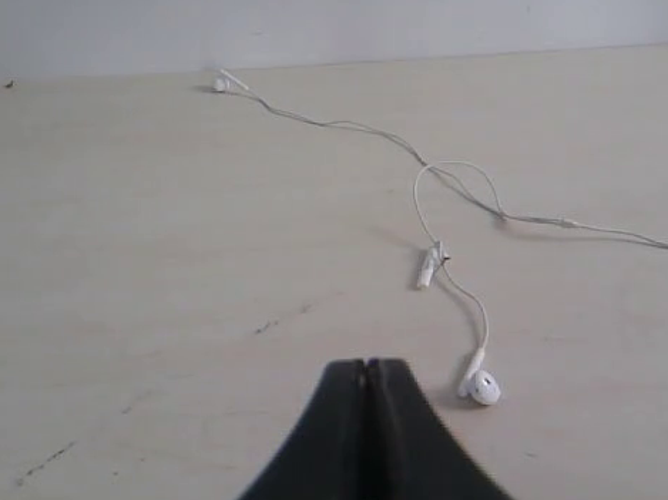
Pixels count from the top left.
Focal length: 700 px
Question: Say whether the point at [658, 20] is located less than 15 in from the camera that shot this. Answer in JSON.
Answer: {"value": false}

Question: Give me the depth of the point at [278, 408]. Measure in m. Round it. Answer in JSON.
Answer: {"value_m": 0.34}

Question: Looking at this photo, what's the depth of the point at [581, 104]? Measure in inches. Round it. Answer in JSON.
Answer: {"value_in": 23}

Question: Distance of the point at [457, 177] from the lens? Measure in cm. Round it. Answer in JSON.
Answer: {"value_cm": 50}

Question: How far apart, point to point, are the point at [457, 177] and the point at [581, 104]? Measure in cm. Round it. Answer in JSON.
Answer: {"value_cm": 16}

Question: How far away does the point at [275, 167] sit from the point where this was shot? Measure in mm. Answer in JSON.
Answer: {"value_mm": 525}

